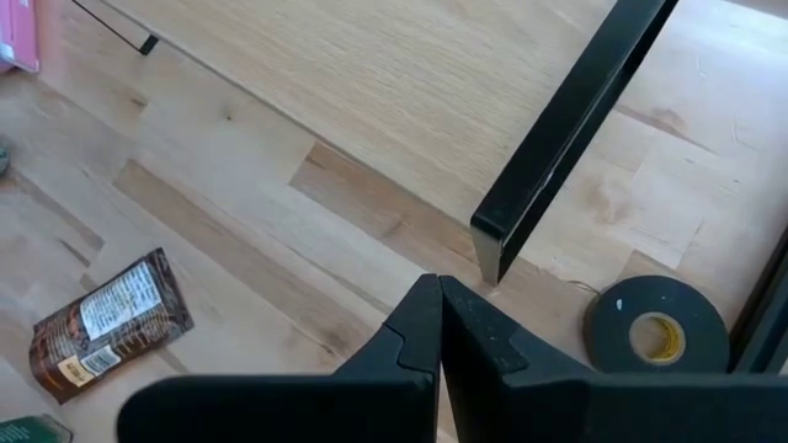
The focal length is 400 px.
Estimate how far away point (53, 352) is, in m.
0.325
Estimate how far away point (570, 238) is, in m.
0.286
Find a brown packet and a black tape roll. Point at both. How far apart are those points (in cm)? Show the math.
Brown packet: pixel (129, 318), depth ≈ 32.9 cm
Black tape roll: pixel (653, 295), depth ≈ 25.2 cm
Difference across the image ≈ 38.7 cm
Depth difference = 32.9 - 25.2 = 7.7 cm
Distance = sqrt(difference across the image^2 + depth difference^2) = sqrt(38.7^2 + 7.7^2) = 39.5 cm
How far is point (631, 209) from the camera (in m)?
0.282
